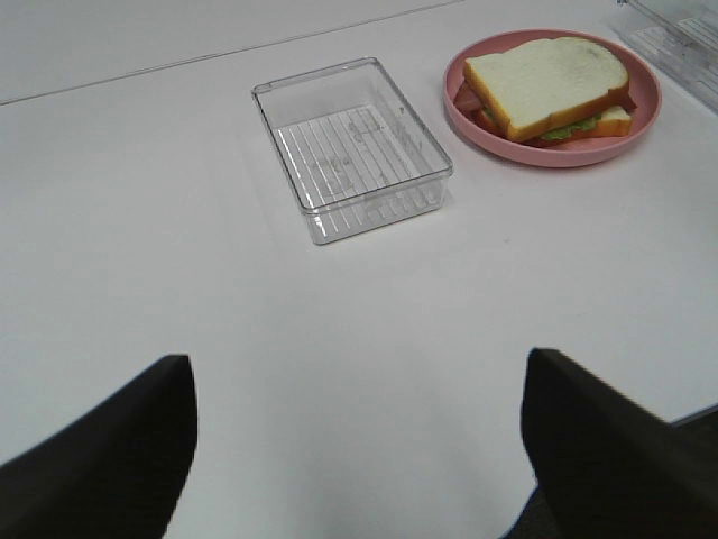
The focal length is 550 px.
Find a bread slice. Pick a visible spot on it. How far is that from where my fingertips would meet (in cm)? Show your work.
Where the fingertips would meet: at (356, 390), depth ≈ 12.1 cm
Bread slice: at (544, 84), depth ≈ 52.6 cm
Ahead = object depth − fingertip depth = 52.6 − 12.1 = 40.5 cm
Right of the fingertips ≈ 17.7 cm
Down from the fingertips ≈ -18.3 cm
Straight-line distance = √(ahead² + right² + down²) = √(40.5² + 17.7² + (-18.3)²) = 47.8 cm
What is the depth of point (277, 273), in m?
0.457
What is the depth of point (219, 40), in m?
0.705
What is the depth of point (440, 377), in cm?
38.8
